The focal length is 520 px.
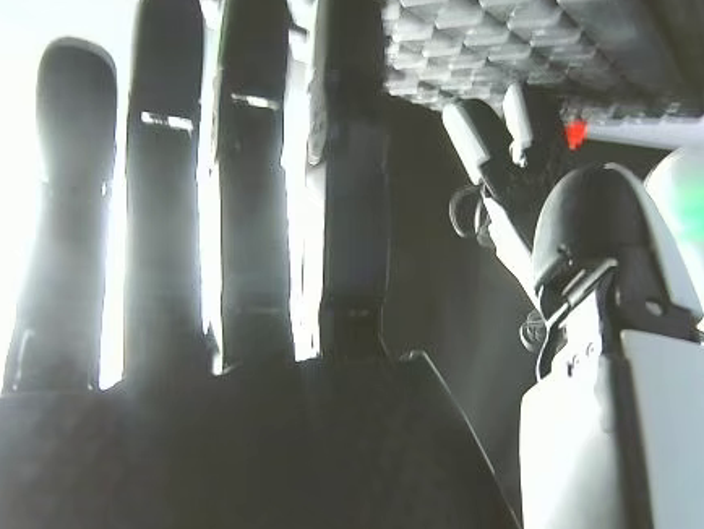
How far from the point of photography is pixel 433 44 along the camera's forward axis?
0.196 metres

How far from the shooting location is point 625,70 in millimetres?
204

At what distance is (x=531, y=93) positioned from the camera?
247mm

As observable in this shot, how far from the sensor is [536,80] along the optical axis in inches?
9.12

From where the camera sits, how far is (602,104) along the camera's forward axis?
26.4 centimetres

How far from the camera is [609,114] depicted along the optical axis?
0.284 metres

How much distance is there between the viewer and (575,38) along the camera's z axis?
174 mm

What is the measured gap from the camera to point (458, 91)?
0.868ft
